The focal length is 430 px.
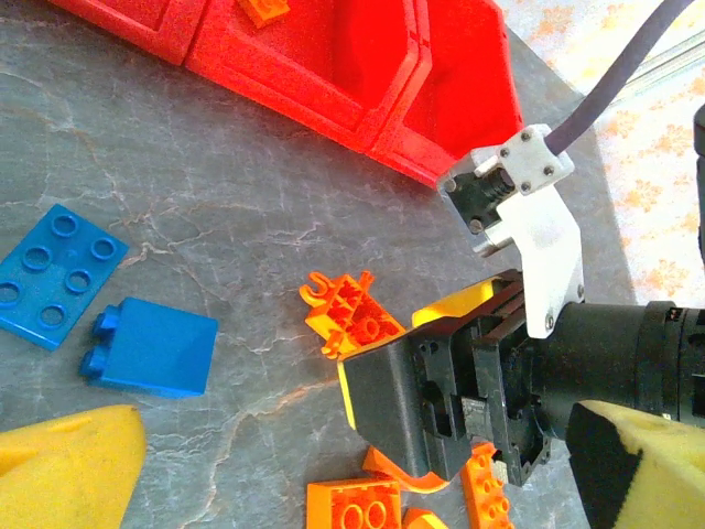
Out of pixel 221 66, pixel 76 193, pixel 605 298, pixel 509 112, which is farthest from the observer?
pixel 605 298

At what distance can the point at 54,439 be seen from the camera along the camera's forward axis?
7.5 centimetres

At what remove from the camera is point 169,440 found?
0.19m

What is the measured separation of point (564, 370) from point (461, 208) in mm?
72

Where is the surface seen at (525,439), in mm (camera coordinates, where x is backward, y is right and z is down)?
(-161, 67, 65)

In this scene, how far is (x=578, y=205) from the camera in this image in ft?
1.93

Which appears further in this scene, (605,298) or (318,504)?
(605,298)

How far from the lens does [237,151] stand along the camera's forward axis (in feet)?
0.84

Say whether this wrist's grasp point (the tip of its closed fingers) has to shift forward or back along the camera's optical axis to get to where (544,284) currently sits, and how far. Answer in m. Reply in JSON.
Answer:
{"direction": "forward", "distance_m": 0.061}

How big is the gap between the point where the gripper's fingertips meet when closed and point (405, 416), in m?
0.08

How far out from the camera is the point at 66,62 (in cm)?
20.8

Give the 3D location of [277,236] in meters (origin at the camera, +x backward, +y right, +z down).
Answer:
(-0.257, -0.042, -0.017)

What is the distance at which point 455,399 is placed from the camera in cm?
16.0

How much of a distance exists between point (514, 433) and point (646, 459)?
9.1cm

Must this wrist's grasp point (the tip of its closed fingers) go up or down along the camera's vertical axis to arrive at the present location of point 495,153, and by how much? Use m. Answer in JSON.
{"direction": "up", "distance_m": 0.078}

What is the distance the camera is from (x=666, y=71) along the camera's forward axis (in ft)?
2.28

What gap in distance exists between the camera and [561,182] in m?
0.57

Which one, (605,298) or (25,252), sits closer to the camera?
(25,252)

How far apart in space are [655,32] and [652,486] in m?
0.15

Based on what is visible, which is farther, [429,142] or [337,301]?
[429,142]

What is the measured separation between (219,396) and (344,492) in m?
0.08

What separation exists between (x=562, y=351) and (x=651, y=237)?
65.1cm

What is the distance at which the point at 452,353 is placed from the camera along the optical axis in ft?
0.51

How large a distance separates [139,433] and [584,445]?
9.4cm

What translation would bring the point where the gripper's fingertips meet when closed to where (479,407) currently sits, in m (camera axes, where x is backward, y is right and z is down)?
(-0.062, 0.046, 0.016)

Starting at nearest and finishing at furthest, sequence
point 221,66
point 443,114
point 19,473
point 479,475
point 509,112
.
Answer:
point 19,473, point 221,66, point 479,475, point 509,112, point 443,114

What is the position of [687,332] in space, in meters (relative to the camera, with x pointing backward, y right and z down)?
(-0.140, 0.112, 0.022)
